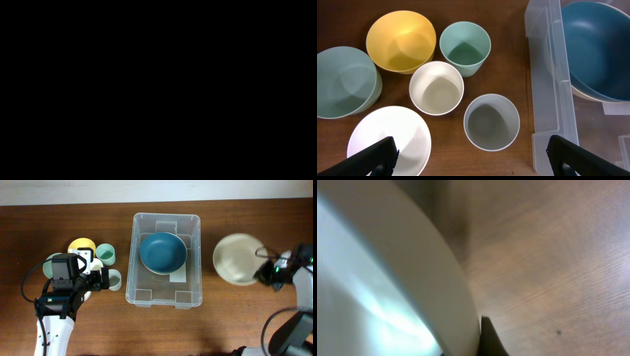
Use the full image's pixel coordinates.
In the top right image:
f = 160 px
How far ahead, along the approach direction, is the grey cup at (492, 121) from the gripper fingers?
164 mm
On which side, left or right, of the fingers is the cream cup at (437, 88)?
left
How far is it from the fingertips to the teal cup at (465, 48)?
243 mm
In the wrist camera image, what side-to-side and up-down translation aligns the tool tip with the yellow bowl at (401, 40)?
left: 149 mm, then up: 19 mm
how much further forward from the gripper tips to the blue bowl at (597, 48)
276 mm
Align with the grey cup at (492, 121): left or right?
right
